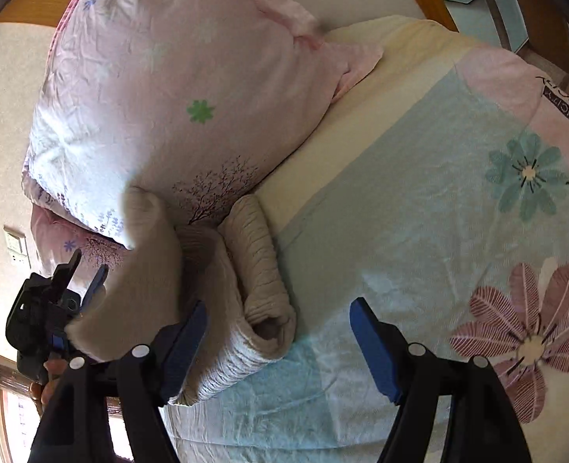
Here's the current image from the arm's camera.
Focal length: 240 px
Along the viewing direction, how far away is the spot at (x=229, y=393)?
8.9 in

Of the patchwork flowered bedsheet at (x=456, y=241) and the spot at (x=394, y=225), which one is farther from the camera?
the spot at (x=394, y=225)

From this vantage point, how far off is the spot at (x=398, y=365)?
2.6 in

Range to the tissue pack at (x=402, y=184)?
not visible

